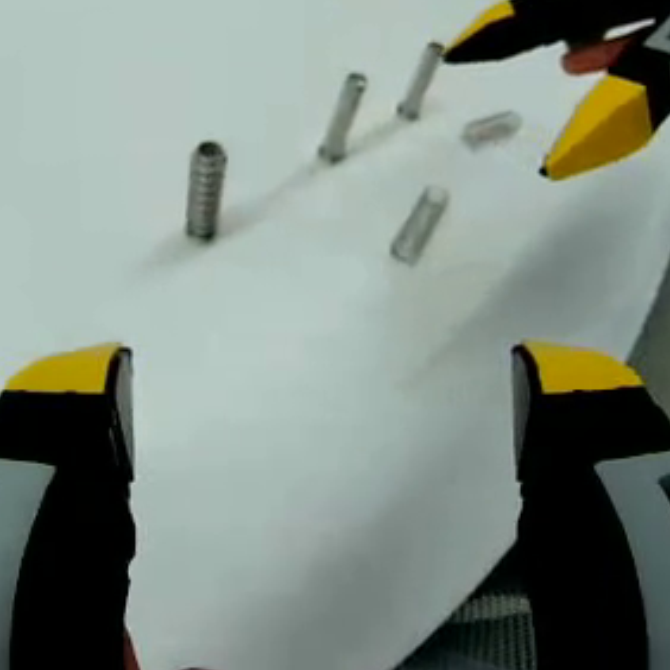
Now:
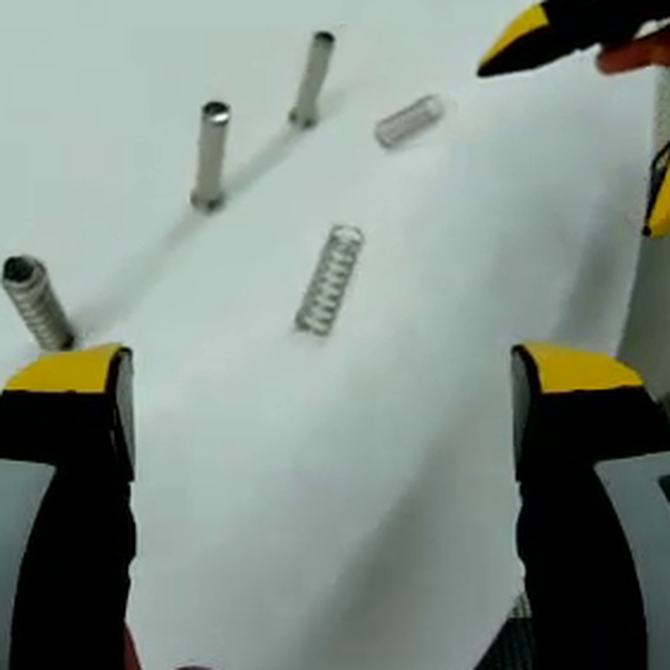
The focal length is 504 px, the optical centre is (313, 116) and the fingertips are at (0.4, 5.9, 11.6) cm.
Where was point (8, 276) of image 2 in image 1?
[200, 151]
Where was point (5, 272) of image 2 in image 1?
[199, 151]
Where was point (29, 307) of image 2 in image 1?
[205, 183]
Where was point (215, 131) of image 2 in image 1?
[353, 95]
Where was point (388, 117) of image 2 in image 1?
[476, 122]
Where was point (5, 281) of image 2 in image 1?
[196, 154]
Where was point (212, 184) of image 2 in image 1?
[339, 141]
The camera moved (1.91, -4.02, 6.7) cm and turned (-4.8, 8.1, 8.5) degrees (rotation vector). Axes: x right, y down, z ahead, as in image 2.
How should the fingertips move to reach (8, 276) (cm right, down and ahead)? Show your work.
In image 1: (200, 151)
Lens distortion: too large to triangulate
Depth ≈ 12.6 cm
Right of the camera ≈ -9.2 cm
Down from the camera ≈ 4.8 cm
From the fingertips = (right, down, depth) - fingertips = (-9.2, 4.8, 12.6) - (0.4, 5.9, 11.6) = (-9.6, -1.1, 1.0) cm
Between the fingers? no
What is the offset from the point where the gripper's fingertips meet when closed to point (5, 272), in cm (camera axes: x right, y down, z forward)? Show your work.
In image 1: (199, 151)
Lens distortion: too large to triangulate
Depth ≈ 12.6 cm
Right of the camera ≈ -9.2 cm
Down from the camera ≈ 4.7 cm
From the fingertips = (right, down, depth) - fingertips = (-9.2, 4.7, 12.6) - (0.4, 5.9, 11.6) = (-9.6, -1.2, 1.0) cm
Between the fingers? no
